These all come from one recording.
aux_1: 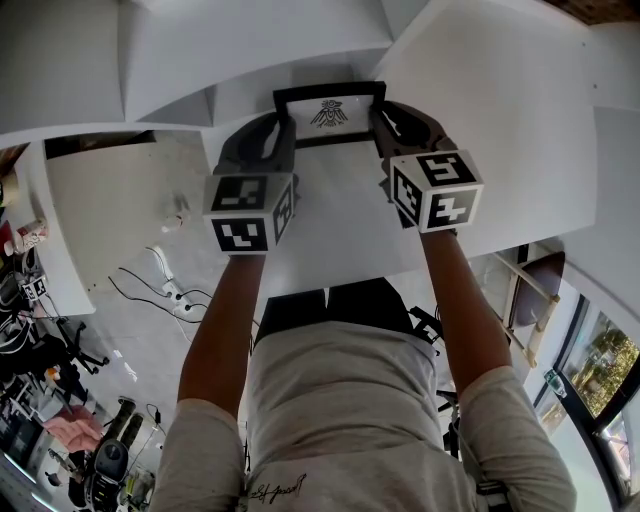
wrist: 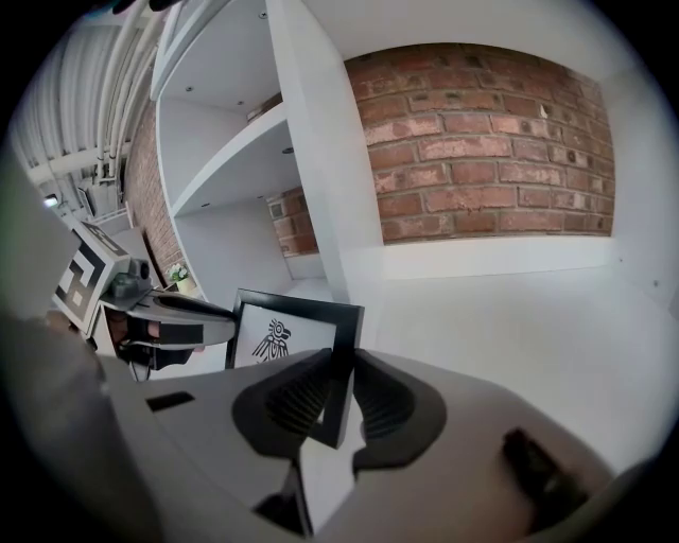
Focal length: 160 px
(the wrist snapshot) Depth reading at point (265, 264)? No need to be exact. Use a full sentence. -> Point (265, 264) is at a depth of 14 inches.
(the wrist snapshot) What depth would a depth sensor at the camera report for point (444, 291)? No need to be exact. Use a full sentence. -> The distance from the camera to point (444, 291) is 11 inches.
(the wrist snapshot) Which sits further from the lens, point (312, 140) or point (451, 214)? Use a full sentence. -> Ranking point (451, 214) and point (312, 140) by depth, the farther comes out as point (451, 214).
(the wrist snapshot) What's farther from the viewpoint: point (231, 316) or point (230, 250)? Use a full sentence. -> Comparing how far point (231, 316) and point (230, 250) are from the camera, the farther is point (230, 250).
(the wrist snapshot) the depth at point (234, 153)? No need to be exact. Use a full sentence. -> Looking through the camera, point (234, 153) is about 4 inches away.
